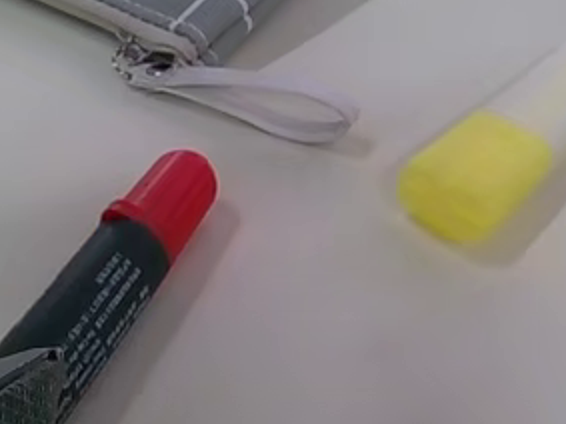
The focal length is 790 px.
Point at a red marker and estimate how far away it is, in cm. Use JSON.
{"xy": [87, 309], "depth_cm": 14.8}
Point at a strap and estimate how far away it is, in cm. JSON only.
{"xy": [297, 109], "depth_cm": 22.1}
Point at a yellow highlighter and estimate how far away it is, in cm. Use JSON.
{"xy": [475, 177], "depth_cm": 18.6}
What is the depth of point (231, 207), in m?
0.19
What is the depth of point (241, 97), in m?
0.22
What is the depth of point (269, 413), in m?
0.16
